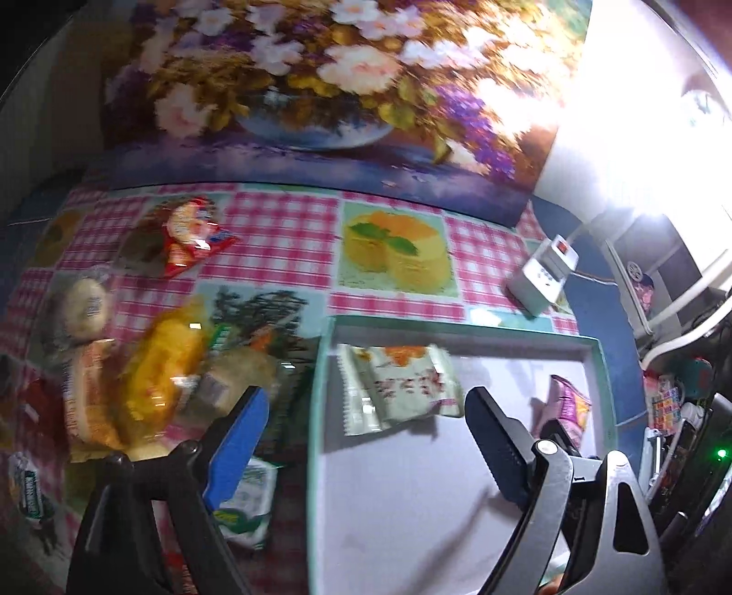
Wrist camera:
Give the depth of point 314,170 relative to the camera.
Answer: 0.283 metres.
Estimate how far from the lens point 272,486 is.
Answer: 0.140 metres.
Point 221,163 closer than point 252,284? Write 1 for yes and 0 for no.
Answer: 0
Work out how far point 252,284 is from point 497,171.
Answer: 0.298 metres.
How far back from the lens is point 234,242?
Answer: 0.243 metres.
